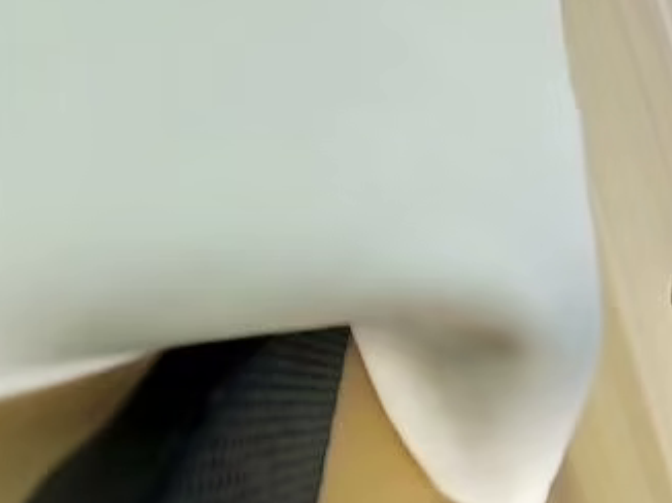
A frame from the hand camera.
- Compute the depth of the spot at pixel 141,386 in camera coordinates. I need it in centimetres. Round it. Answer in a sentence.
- The spot at pixel 141,386 is at a depth of 7 centimetres.
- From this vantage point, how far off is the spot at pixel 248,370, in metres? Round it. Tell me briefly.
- The spot at pixel 248,370 sits 0.07 metres from the camera.
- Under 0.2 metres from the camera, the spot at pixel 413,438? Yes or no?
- Yes
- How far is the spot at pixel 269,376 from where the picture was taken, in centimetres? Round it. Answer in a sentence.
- Looking through the camera, the spot at pixel 269,376 is about 7 centimetres away.
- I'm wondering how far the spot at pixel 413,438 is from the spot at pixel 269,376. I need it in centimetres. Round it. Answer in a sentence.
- As the crow flies, the spot at pixel 269,376 to the spot at pixel 413,438 is 4 centimetres.
